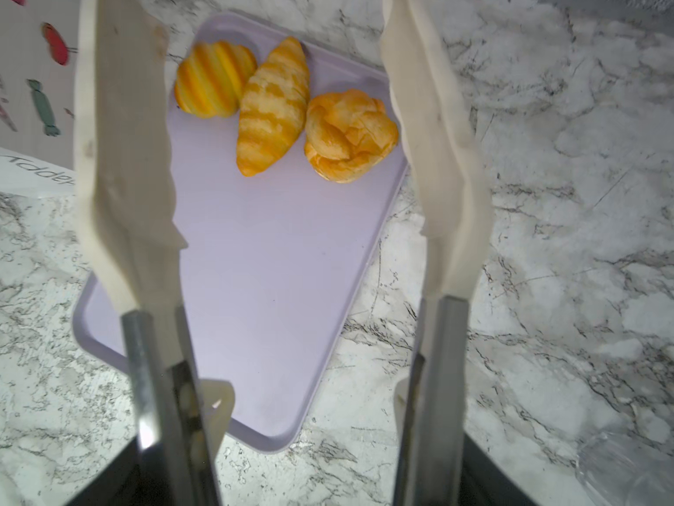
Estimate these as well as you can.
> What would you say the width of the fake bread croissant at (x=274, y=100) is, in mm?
Approximately 62 millimeters
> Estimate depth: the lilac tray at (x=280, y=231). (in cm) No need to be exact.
Approximately 31 centimeters
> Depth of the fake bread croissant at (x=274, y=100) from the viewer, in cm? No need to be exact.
Approximately 28 centimeters
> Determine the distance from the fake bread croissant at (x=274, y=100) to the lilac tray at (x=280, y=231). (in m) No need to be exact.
Approximately 0.12 meters
